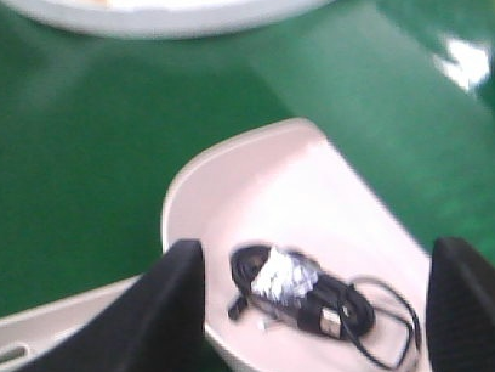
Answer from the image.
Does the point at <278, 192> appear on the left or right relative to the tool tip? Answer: left
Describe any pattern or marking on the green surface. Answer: The green surface looks plain, with a blurry bright glare near the upper right.
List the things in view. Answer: A bundled black cable with a white patch, several pale containers, a green surface and two dark gripper fingers.
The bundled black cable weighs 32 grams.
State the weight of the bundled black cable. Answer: The bundled black cable weighs 32 grams.
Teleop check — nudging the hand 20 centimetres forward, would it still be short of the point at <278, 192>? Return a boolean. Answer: true
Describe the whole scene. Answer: A pale, round-cornered container sits on a dark green surface and holds a bundled black cable with a white patch on it. Parts of other pale containers show at the top and lower left. The dark, blurry fingers of a gripper reach in from the bottom corners.
